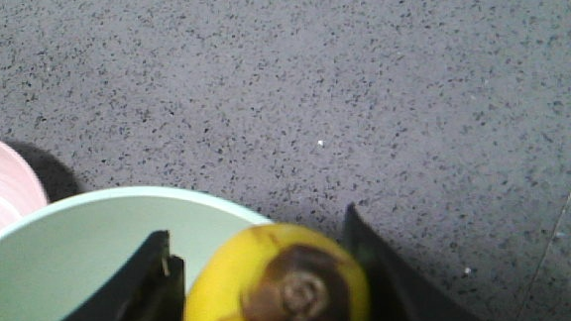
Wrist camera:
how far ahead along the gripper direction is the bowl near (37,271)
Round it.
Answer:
Approximately 6 cm
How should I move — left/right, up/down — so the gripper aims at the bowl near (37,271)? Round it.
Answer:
Left by 8 cm, then down by 4 cm
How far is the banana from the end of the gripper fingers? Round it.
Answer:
Approximately 4 cm
